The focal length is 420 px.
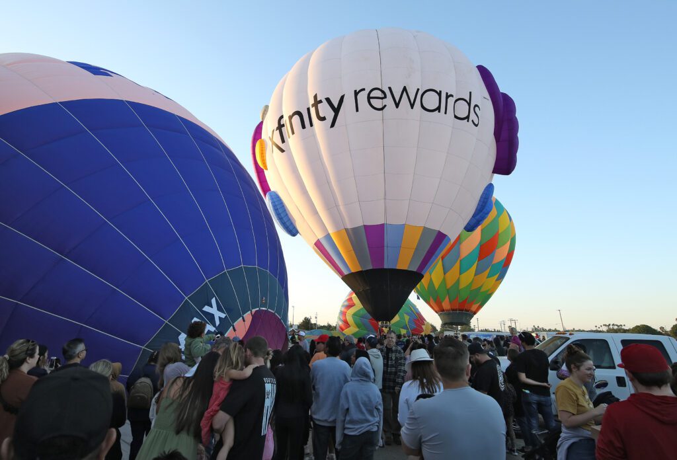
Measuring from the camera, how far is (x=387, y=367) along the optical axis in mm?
6234

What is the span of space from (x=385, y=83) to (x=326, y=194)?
11.4 ft

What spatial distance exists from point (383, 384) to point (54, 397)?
219 inches

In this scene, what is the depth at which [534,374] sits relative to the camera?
5.18 m

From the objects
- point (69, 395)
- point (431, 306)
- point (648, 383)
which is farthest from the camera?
point (431, 306)

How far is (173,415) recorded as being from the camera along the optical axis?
2402 millimetres

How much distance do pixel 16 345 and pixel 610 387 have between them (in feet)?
24.1

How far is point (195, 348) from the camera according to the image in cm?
394

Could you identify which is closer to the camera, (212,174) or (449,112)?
(212,174)

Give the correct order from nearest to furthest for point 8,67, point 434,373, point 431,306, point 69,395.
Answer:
point 69,395 → point 434,373 → point 8,67 → point 431,306

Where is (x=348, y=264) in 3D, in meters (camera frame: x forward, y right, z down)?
(12.70, 0.31, 1.05)

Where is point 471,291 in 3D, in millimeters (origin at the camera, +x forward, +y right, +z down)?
(23844, 7594, 3524)

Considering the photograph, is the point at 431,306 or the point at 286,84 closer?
the point at 286,84

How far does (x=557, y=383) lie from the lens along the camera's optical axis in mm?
6574

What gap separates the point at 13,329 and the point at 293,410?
319cm

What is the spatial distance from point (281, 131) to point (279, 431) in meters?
9.92

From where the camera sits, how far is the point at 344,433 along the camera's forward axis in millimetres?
3717

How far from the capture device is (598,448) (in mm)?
2049

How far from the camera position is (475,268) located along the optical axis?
23016 mm

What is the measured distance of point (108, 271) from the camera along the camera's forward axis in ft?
16.4

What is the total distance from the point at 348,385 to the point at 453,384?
188 cm

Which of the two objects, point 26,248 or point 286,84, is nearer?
point 26,248

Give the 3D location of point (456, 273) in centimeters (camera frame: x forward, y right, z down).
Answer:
(2330, 657, 245)
